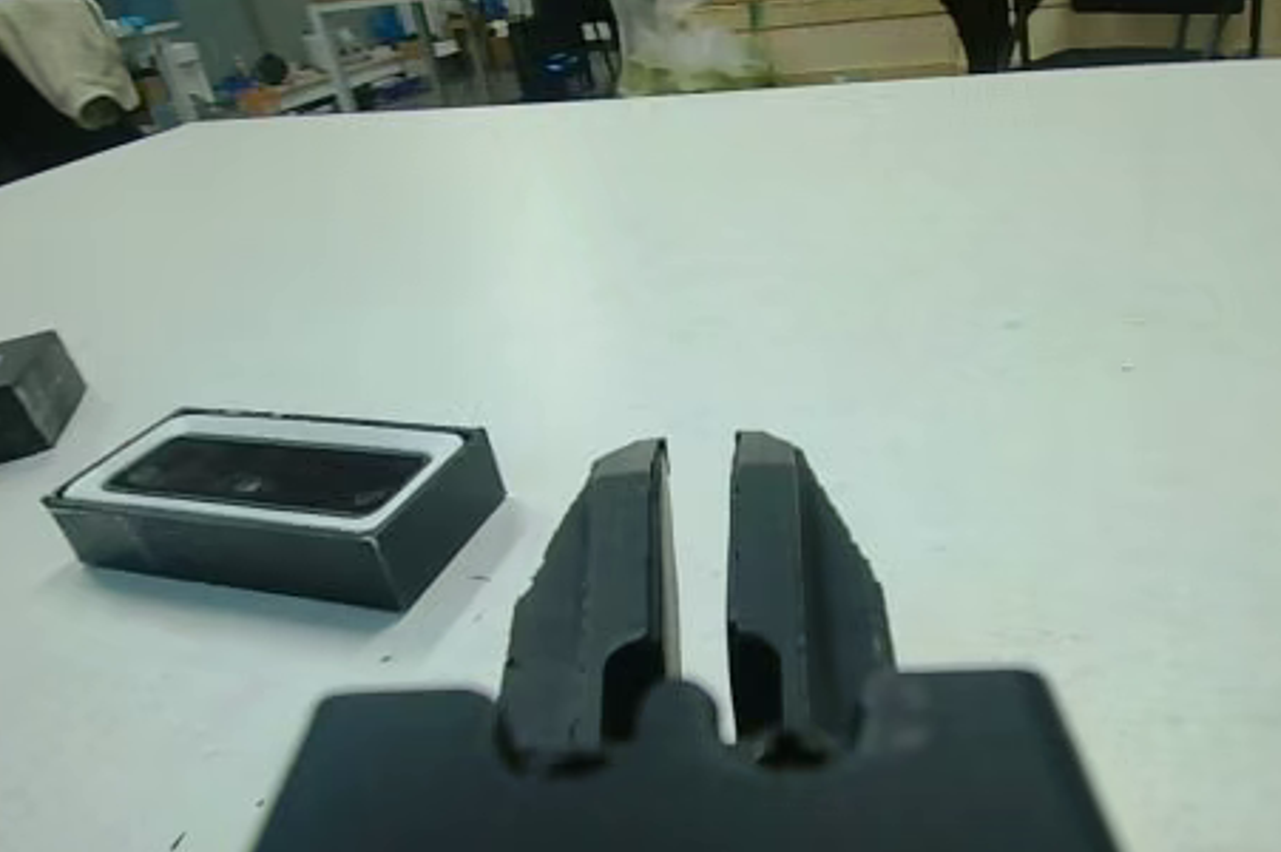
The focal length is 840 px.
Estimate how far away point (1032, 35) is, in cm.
234.9
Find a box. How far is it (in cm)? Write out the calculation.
Pixel: (234, 501)
Opposite edges: (59, 491), (481, 522)
Size in the image = sqrt((481 - 59)^2 + (522 - 491)^2) = 423 px
Real size ≈ 11.1 cm
Depth = focal length * real size / size in the image = 840 * 11.1 / 423 = 22.0 cm
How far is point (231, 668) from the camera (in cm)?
18.8
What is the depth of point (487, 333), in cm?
33.0
